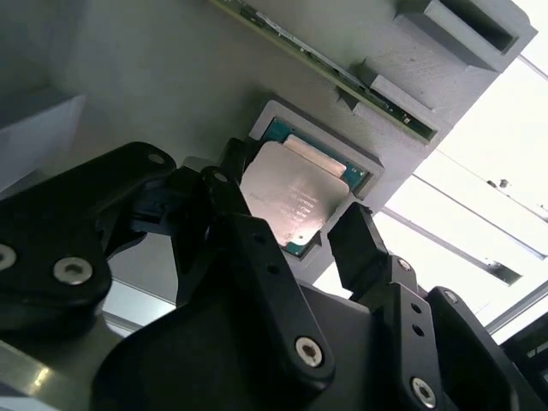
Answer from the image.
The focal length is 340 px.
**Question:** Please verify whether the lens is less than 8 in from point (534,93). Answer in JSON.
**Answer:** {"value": true}

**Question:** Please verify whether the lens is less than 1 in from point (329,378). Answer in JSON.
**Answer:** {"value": false}

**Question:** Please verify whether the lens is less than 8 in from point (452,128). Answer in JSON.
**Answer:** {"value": true}

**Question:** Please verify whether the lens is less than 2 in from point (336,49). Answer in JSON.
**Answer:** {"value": false}

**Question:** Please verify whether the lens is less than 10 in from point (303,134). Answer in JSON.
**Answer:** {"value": true}

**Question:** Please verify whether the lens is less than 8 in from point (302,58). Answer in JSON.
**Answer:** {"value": true}

